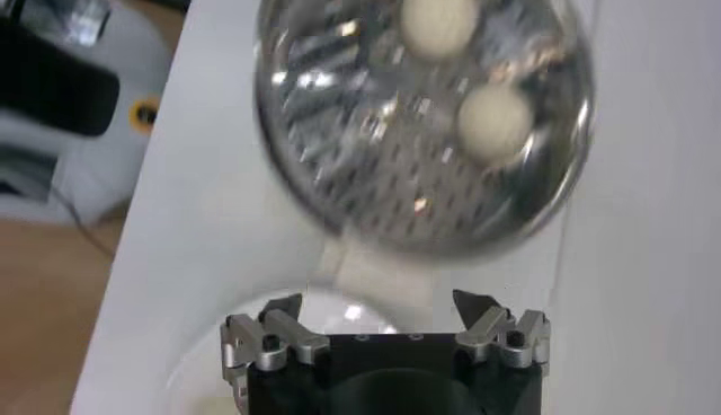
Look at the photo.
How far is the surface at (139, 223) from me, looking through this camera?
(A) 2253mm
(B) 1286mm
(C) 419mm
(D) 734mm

(C) 419mm

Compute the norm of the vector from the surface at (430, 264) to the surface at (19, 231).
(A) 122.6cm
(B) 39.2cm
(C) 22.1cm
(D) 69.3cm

(A) 122.6cm

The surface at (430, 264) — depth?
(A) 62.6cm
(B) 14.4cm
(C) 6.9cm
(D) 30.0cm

(D) 30.0cm

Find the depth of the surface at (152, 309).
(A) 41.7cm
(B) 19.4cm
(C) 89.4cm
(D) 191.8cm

(A) 41.7cm

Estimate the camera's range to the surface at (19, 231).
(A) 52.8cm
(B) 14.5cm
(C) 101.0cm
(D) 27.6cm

(C) 101.0cm

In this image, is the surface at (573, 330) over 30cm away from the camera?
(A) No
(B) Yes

(B) Yes

